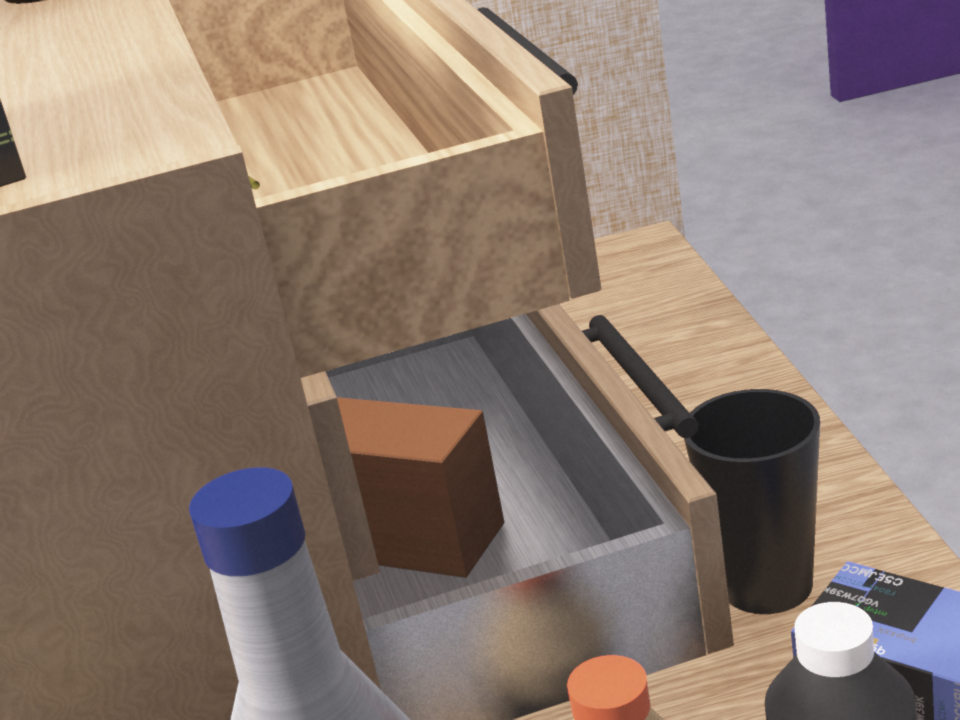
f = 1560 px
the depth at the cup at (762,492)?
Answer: 78.0 centimeters.
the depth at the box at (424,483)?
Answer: 71.0 centimeters.
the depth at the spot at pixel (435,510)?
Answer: 71.6 centimeters.
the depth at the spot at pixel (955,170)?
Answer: 318.2 centimeters.
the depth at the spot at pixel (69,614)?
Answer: 55.0 centimeters.
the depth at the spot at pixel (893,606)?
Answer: 70.6 centimeters.
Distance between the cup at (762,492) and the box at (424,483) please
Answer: 18.1 centimeters.
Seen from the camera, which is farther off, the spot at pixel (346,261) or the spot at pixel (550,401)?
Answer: The spot at pixel (550,401).
